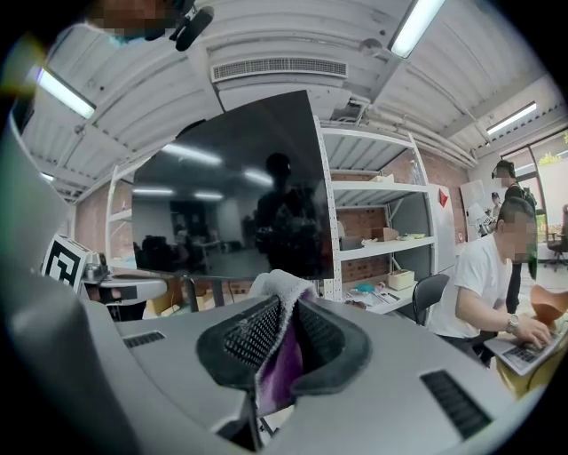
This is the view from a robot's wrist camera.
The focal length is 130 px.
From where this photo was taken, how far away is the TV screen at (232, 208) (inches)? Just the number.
17.9
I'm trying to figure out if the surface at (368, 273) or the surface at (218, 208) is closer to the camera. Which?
surface at (218, 208)
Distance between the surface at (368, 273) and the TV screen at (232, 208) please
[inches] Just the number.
65.0
